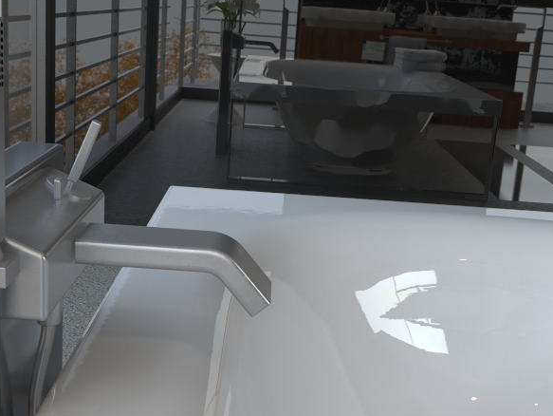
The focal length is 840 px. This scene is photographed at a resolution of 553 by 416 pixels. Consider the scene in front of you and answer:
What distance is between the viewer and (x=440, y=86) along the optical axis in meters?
2.93

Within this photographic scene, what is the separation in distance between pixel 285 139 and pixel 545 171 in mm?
933

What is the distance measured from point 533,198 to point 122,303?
2.22m

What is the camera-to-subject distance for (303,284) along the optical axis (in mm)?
1527

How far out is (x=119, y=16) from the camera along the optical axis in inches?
113

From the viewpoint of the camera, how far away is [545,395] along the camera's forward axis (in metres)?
1.63

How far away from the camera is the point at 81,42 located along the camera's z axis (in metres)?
2.90

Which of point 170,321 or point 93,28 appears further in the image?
point 93,28

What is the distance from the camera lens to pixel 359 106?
2945 mm

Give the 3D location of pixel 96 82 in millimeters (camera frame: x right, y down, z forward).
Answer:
(-627, -437, 2929)

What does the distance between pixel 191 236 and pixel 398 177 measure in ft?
7.16

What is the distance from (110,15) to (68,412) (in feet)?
7.39

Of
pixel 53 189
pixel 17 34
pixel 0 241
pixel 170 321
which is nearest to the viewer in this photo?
pixel 0 241

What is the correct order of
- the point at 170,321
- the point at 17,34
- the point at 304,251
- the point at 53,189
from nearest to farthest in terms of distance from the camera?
the point at 53,189, the point at 170,321, the point at 304,251, the point at 17,34

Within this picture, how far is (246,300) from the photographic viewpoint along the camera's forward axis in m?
0.86

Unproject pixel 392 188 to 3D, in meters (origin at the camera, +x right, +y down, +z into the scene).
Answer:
(0.41, -0.07, 3.02)

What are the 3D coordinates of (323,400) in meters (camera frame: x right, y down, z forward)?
(0.08, 0.34, 1.48)

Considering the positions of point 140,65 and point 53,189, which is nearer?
point 53,189

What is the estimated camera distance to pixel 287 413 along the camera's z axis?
53.2 inches

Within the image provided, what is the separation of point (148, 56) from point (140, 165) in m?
0.39

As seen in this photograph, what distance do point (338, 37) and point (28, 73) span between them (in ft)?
11.3

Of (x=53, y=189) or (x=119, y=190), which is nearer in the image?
(x=53, y=189)

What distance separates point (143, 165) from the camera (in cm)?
300
